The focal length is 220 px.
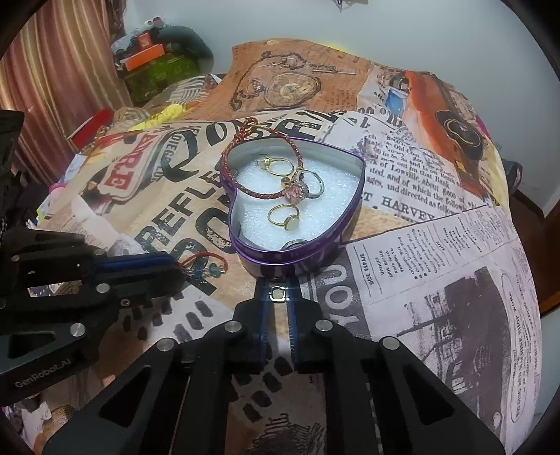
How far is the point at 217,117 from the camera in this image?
1.400 ft

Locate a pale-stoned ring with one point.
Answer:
(277, 293)

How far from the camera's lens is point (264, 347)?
0.073 metres

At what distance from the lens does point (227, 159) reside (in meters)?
0.140

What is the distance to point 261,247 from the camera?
0.107 meters

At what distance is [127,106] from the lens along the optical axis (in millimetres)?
1241

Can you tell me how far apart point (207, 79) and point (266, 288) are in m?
1.033

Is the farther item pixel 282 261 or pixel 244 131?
pixel 244 131

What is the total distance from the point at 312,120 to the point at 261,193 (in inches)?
5.10

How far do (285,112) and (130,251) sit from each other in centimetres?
23.3

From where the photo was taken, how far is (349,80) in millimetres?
370

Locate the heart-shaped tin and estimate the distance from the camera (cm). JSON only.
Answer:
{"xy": [297, 252], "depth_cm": 10.6}

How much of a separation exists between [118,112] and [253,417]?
1.182 meters

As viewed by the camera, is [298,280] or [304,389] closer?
[304,389]

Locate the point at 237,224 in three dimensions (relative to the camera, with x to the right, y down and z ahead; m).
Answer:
(-0.019, -0.004, 0.114)

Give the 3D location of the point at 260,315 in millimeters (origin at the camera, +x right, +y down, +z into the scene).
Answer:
(-5, 36, 89)

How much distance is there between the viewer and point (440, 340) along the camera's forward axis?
8.5 centimetres

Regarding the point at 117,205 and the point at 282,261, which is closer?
the point at 282,261

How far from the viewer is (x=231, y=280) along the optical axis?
0.125 m
